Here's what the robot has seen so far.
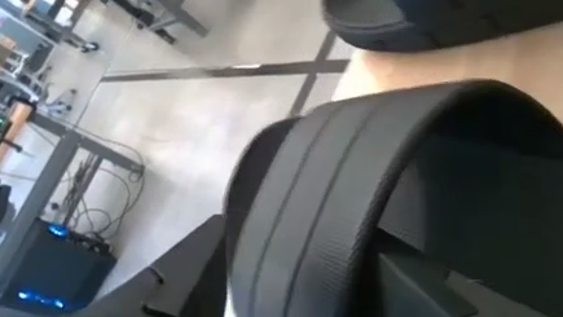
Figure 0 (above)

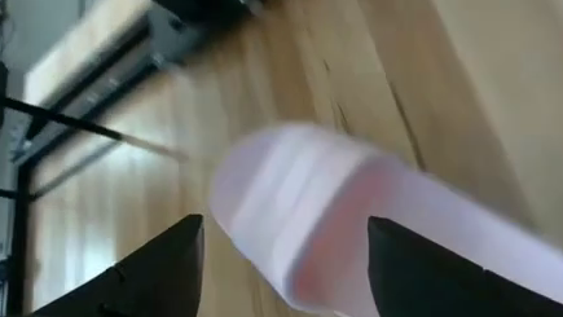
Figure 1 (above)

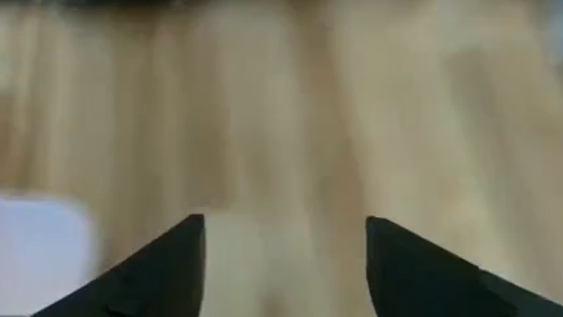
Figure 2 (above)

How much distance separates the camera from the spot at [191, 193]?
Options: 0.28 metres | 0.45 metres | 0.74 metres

0.28 metres

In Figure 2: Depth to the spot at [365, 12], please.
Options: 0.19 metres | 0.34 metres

0.34 metres

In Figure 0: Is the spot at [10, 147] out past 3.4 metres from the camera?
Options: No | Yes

No

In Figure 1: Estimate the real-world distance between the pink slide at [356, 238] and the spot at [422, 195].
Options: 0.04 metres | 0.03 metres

0.04 metres

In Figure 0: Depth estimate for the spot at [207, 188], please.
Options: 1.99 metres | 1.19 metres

1.99 metres

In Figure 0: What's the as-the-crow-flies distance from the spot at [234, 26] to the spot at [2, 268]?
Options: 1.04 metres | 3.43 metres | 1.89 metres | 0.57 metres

1.89 metres

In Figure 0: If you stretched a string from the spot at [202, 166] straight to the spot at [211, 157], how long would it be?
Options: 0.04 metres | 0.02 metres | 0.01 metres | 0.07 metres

0.07 metres

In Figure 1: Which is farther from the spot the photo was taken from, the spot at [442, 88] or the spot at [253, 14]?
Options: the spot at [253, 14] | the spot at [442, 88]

the spot at [253, 14]

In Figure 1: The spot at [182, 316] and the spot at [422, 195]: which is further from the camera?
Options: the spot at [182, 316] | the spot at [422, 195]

the spot at [422, 195]

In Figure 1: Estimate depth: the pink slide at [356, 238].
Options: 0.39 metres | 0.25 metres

0.25 metres

